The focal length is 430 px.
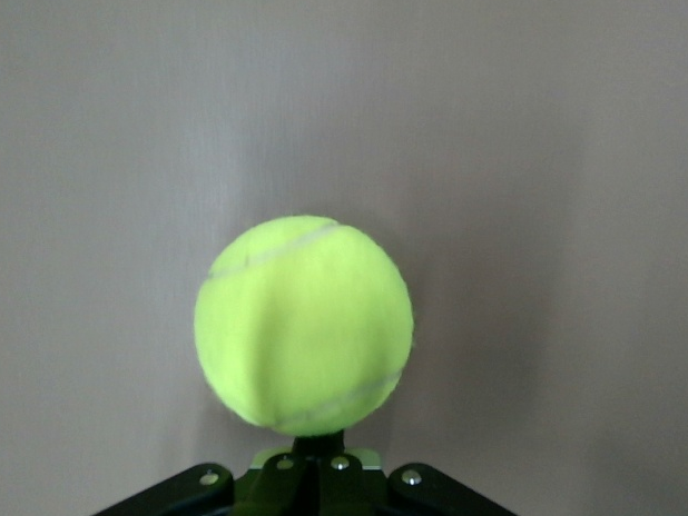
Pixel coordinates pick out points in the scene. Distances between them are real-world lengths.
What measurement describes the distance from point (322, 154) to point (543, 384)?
0.400 ft

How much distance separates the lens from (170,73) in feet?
0.504

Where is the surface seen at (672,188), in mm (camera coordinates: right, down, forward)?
(128, -27, 165)

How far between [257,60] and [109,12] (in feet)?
0.175

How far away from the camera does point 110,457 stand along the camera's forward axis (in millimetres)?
157

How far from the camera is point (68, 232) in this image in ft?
0.503

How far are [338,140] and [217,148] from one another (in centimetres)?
4.4

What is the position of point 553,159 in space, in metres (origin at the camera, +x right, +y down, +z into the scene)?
(0.079, -0.037, 0.162)

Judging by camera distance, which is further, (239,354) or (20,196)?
(20,196)

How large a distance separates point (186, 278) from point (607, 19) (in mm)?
184

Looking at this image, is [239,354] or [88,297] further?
[88,297]

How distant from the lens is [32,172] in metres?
0.152

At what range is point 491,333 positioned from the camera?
0.163m

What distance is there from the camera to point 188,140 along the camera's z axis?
155 millimetres

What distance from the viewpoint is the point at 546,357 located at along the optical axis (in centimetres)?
16.4

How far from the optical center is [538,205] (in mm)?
162

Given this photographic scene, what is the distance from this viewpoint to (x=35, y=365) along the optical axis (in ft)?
0.506

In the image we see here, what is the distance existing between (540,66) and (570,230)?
0.063 meters

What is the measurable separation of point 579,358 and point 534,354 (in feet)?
0.060

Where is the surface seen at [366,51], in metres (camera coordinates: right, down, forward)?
(0.008, -0.075, 0.157)
